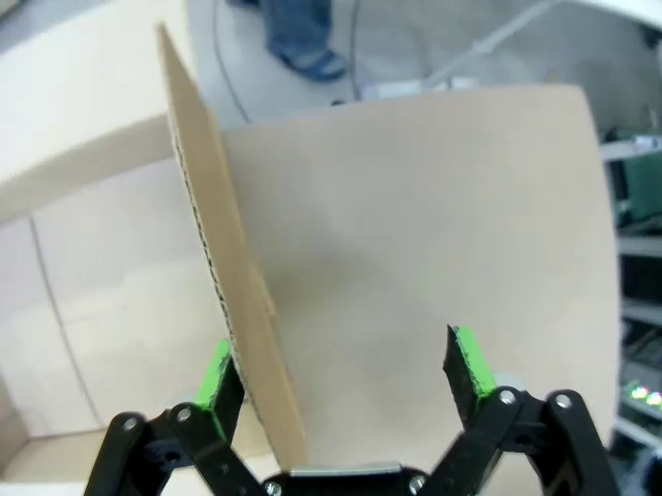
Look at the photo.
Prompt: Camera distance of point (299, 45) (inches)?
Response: 40.0 in

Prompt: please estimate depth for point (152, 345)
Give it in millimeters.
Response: 328 mm

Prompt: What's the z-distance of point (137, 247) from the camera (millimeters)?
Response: 319 mm

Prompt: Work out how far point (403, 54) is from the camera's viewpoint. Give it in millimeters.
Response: 1207 mm

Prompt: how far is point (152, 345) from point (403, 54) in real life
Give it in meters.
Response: 1.273 m

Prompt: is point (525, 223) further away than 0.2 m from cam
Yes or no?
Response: Yes

